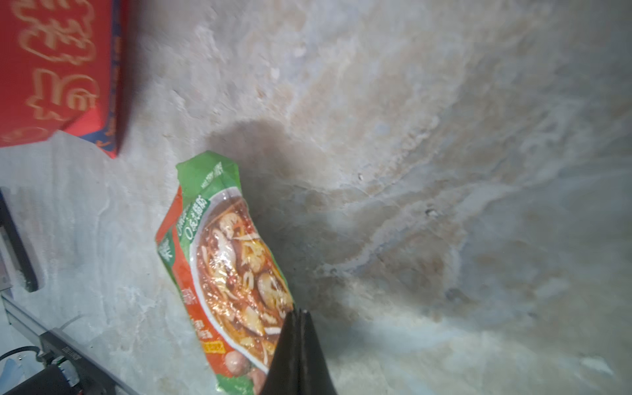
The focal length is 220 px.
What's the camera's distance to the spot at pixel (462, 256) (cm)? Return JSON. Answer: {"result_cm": 9.4}
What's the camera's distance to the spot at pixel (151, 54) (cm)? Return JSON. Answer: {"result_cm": 15.0}
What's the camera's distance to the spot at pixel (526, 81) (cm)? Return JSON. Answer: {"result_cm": 7.6}
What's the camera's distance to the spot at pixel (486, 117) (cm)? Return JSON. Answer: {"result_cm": 8.2}
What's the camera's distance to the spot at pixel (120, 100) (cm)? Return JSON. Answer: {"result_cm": 17.3}
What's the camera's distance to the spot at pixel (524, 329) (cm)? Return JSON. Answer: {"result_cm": 8.9}
